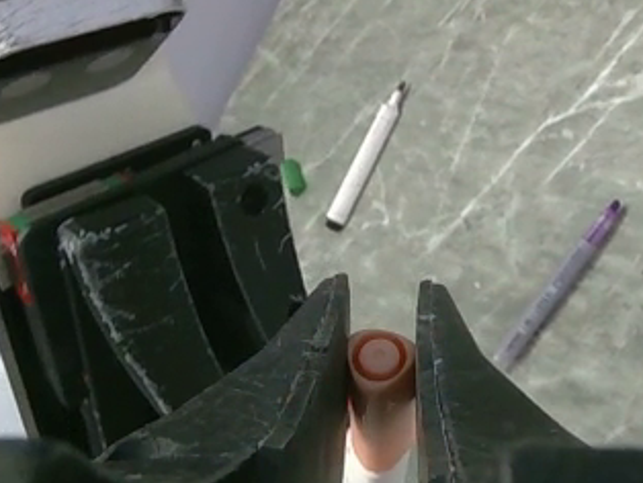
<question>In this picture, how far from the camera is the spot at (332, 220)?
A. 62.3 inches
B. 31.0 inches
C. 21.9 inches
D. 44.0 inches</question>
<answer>C</answer>
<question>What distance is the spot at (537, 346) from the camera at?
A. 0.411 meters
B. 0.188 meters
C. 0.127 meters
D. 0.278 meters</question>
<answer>A</answer>
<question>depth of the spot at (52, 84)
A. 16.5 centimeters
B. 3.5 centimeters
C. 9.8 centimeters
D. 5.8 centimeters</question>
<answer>A</answer>
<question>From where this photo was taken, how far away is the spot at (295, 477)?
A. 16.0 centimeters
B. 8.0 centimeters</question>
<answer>B</answer>
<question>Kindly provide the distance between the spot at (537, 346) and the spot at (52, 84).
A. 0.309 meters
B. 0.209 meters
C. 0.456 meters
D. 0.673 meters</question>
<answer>A</answer>
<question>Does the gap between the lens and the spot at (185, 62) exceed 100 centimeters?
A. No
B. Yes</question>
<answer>A</answer>
